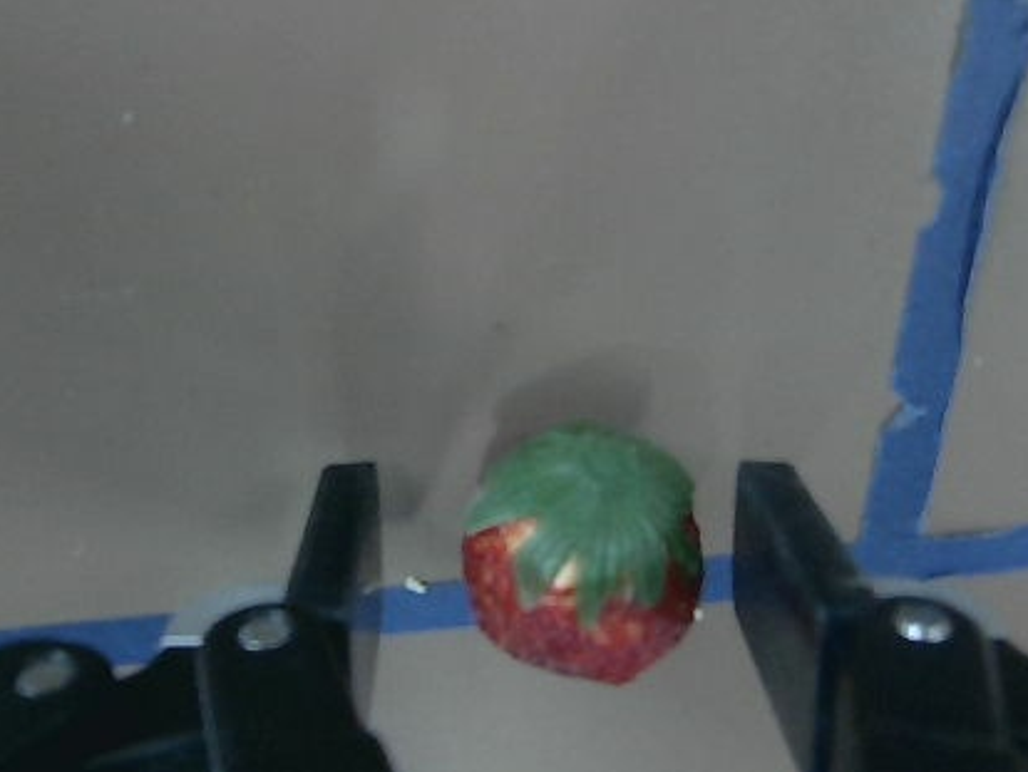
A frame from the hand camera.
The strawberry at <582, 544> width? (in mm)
Approximately 29 millimetres.
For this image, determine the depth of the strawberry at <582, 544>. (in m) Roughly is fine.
Approximately 0.14 metres.
